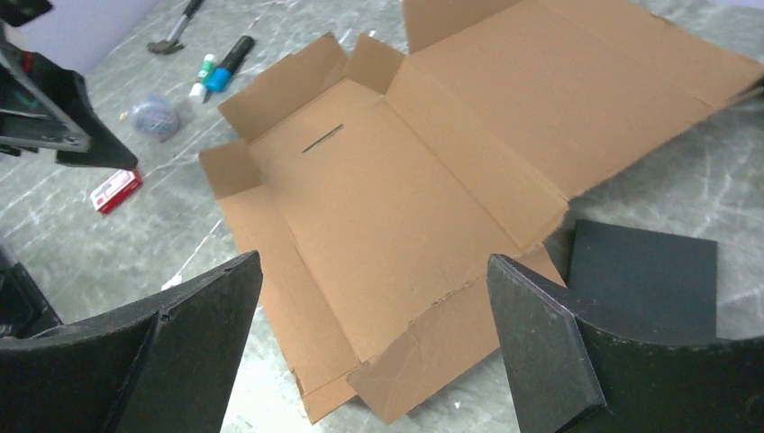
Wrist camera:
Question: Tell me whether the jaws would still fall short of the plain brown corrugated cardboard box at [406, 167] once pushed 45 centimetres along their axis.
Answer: No

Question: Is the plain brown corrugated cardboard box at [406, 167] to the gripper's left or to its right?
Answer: Right

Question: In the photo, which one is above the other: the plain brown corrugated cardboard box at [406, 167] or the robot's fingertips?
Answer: The plain brown corrugated cardboard box at [406, 167]

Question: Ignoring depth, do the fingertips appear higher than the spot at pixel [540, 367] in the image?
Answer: Yes

